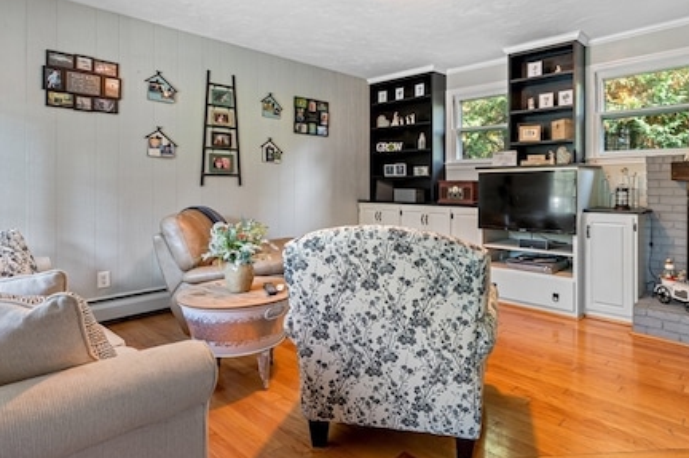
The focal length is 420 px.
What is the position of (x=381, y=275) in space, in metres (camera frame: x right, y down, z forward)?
(0.16, 0.18, 1.69)

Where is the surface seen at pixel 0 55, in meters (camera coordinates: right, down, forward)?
(-2.40, -1.26, 3.30)

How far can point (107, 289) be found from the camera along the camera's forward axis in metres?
3.89

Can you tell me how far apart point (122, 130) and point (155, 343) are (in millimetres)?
1807

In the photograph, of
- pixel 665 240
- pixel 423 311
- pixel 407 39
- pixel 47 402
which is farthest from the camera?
pixel 407 39

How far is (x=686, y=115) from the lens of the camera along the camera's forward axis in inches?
124

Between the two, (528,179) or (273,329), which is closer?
(273,329)

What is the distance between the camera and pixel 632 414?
205 cm

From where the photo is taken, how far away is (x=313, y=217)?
5202 mm

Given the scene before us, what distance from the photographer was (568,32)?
346 centimetres

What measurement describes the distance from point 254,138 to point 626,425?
3.96 m

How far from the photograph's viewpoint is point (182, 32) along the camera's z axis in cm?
404

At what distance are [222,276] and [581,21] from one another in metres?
3.59

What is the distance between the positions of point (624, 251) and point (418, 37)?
266 cm

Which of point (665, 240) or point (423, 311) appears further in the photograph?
point (665, 240)

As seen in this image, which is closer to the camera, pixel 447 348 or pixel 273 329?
pixel 447 348

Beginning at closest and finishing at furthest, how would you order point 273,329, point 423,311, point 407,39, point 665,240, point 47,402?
point 47,402, point 423,311, point 273,329, point 665,240, point 407,39

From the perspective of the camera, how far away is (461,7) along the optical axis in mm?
3123

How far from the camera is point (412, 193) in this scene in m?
5.31

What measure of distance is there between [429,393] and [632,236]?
2.49 m

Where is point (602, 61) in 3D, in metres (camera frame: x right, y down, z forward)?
(2.43, -1.58, 3.56)

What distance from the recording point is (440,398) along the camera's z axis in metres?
1.73

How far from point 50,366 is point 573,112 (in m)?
4.01
